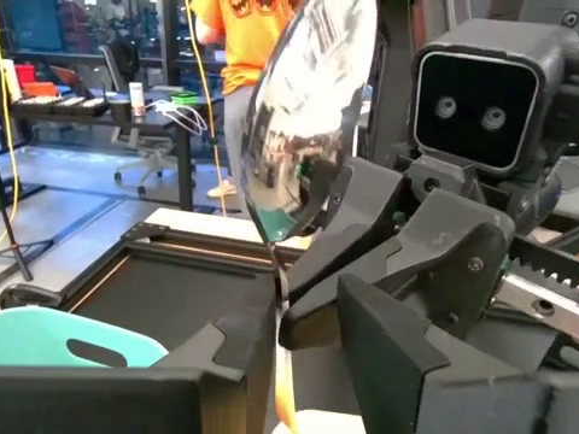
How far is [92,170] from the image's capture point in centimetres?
322.7

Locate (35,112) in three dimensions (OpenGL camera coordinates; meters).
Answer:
(-1.241, 0.510, -1.830)

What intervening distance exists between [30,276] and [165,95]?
1.171 metres

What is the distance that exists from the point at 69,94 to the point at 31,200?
1.081m

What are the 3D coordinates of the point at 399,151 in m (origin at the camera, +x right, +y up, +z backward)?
(0.052, 0.031, -0.188)

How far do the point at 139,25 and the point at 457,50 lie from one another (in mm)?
3735

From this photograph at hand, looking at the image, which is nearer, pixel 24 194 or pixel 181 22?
pixel 24 194

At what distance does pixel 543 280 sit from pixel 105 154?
3846 mm

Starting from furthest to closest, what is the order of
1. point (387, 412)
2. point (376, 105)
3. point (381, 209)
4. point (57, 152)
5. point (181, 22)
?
point (57, 152) → point (181, 22) → point (376, 105) → point (381, 209) → point (387, 412)

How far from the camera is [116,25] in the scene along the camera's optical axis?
3.269 metres

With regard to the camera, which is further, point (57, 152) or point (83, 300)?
point (57, 152)

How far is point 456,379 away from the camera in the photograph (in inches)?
2.22

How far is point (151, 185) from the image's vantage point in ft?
9.838

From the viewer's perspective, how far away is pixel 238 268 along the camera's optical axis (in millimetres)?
584

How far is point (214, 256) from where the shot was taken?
0.602 m

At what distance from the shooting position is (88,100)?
75.29 inches

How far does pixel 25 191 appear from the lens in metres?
2.775

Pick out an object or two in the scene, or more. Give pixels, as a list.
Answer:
- mirror-bright spoon (308,115)
